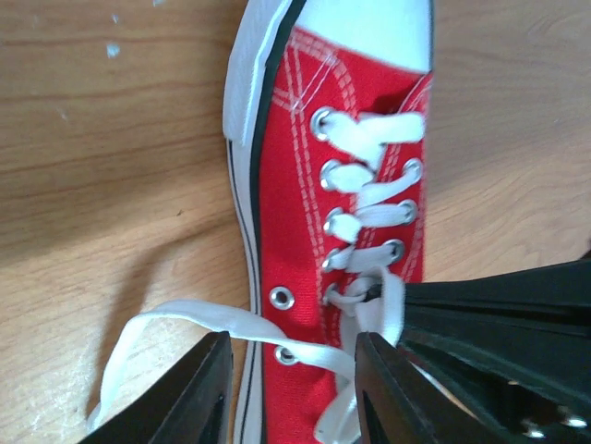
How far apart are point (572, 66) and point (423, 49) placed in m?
0.240

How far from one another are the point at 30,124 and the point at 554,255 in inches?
15.66

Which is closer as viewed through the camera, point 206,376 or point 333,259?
point 206,376

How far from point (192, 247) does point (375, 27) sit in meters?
0.101

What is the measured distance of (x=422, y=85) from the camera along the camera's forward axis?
0.440ft

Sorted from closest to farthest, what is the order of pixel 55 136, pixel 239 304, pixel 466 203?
1. pixel 55 136
2. pixel 239 304
3. pixel 466 203

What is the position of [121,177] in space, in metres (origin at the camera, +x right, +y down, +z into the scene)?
(-0.059, -0.016, 0.123)

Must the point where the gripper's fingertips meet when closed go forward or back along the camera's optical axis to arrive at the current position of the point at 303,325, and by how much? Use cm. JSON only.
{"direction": "forward", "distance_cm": 2.6}

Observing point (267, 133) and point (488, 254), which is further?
point (488, 254)

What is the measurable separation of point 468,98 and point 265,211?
17.1cm

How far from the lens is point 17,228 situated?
110 millimetres

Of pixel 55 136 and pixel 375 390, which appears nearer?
pixel 375 390

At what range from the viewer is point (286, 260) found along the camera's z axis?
0.388 ft

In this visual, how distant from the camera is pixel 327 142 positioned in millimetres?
113

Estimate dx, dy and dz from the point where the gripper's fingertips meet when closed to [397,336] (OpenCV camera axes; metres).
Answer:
(0.033, 0.001, 0.020)

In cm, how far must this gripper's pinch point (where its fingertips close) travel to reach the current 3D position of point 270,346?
3.3

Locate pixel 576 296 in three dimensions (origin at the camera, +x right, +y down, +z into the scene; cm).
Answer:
(8.3, 2.1, 10.4)

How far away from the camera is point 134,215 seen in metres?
0.128

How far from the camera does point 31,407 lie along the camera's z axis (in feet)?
0.397

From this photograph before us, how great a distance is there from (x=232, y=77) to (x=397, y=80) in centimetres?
5.9

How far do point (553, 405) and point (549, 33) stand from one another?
264 millimetres

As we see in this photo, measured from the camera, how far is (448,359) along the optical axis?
0.420 ft

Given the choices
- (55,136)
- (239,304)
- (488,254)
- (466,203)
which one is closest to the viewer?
(55,136)

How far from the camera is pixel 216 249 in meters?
0.148

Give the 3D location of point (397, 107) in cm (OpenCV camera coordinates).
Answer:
(3.9, -4.2, 13.2)

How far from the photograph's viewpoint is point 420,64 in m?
0.133

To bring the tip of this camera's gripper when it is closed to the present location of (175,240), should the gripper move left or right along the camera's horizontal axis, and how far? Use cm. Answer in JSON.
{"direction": "left", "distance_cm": 4.5}
